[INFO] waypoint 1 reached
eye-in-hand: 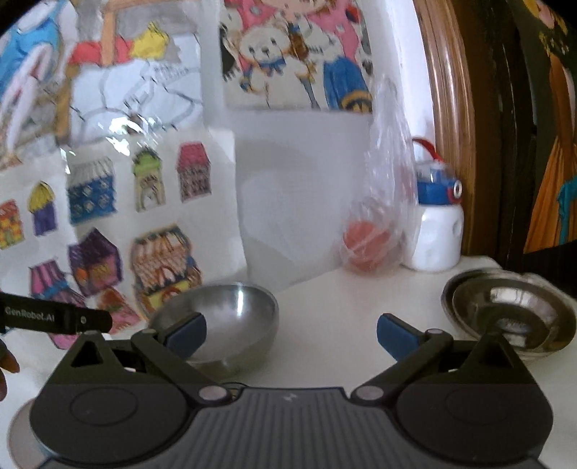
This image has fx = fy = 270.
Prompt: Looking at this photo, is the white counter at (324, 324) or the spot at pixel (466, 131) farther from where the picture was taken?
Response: The spot at pixel (466, 131).

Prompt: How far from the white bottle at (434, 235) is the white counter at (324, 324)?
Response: 199 mm.

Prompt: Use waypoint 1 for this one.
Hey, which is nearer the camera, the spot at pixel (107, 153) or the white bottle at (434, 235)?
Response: The spot at pixel (107, 153).

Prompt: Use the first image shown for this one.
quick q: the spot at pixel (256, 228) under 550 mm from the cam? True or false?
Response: True.

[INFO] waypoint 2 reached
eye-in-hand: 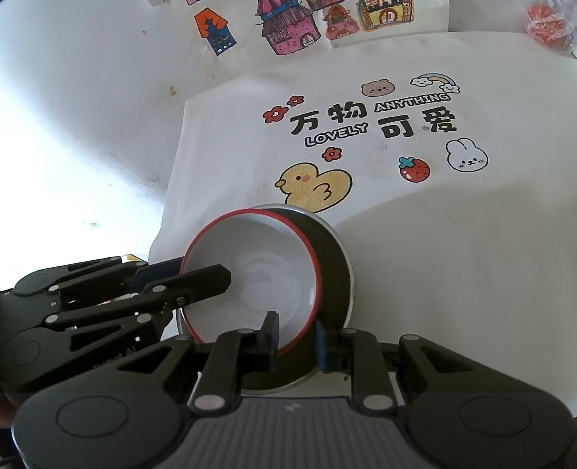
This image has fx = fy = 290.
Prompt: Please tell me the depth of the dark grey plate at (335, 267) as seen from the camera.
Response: 147 mm.

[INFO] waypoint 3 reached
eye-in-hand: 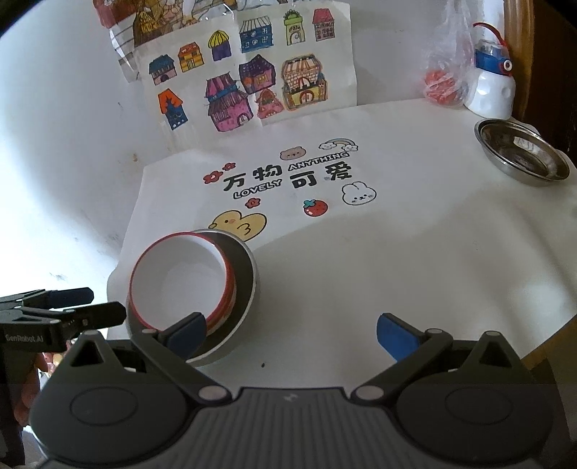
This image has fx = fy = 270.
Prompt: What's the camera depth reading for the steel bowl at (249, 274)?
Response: 202 mm.

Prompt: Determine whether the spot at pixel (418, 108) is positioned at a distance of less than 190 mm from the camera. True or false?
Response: False.

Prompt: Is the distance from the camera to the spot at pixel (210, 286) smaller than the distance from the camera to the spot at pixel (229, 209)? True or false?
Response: True.

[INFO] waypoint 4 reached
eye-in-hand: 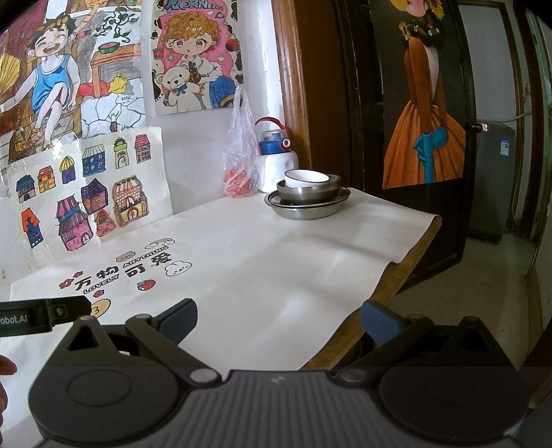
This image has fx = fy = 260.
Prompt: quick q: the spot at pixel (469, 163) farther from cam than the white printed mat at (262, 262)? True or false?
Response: True.

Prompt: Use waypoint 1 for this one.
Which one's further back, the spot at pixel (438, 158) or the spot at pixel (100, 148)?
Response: The spot at pixel (438, 158).

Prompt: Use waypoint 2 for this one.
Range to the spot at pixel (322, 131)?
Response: 290 mm.

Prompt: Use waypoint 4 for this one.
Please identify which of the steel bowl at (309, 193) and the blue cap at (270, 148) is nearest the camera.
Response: The steel bowl.

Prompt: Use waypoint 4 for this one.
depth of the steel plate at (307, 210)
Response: 442 mm.

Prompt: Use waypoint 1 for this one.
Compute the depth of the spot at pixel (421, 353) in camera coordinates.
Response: 71 mm.

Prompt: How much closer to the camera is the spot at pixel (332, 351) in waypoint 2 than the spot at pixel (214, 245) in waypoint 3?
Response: 115 mm.

